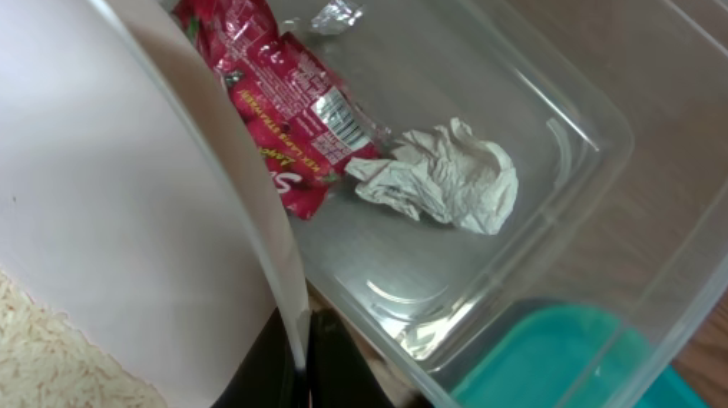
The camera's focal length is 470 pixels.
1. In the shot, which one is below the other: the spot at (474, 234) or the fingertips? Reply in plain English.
In the shot, the fingertips are below the spot at (474, 234).
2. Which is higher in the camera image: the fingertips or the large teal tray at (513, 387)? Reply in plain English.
The fingertips are higher in the camera image.
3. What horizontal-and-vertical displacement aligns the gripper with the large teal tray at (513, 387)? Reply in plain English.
103 mm to the right and 127 mm down in the gripper frame.
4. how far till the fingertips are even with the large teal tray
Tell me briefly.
Roughly 87 mm.
